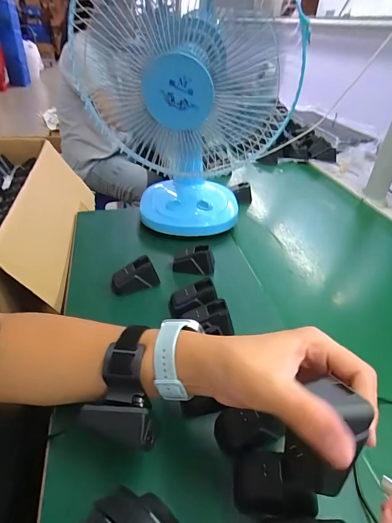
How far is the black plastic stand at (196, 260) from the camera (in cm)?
53.1
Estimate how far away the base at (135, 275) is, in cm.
49.5
